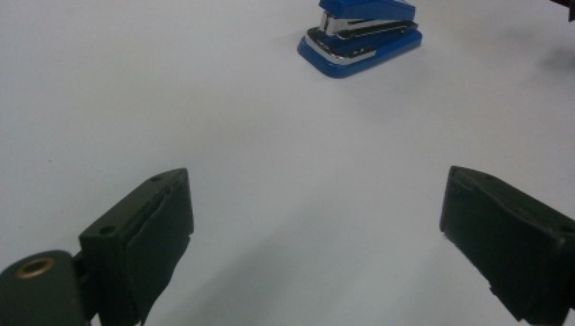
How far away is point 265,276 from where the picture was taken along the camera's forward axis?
141 millimetres

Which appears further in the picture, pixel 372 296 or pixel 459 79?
pixel 459 79

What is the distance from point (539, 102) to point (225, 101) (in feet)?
0.944

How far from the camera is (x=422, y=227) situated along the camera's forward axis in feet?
0.558

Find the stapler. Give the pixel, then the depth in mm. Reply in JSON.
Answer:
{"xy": [360, 33], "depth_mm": 253}

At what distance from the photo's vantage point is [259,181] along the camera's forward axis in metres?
0.175

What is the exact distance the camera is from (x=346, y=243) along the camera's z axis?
0.157 metres

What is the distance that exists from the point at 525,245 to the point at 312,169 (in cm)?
12.7

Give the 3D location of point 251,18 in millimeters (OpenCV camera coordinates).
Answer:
(-36, -144, 293)

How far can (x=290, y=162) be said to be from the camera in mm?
187

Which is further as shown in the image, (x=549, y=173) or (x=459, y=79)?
(x=459, y=79)

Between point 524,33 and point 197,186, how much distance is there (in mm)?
442

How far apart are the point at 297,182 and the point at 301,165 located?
1.4cm

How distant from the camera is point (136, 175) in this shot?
0.541 ft

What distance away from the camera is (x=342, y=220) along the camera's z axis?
16.6 cm

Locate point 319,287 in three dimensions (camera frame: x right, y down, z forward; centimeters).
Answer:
(1.5, 6.0, 14.1)

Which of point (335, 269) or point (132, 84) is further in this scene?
point (132, 84)

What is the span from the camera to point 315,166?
0.188 metres
